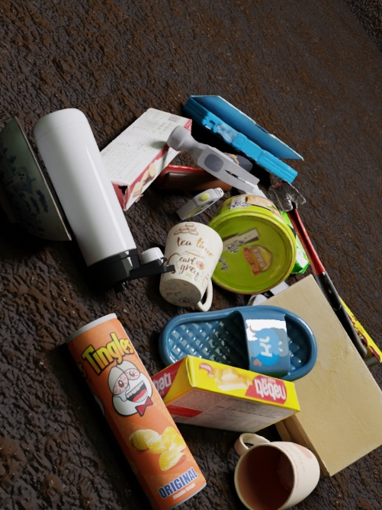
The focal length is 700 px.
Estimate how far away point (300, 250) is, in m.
1.27
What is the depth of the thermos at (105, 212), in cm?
86.4
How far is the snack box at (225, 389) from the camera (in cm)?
86.1
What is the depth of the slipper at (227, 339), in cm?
90.6
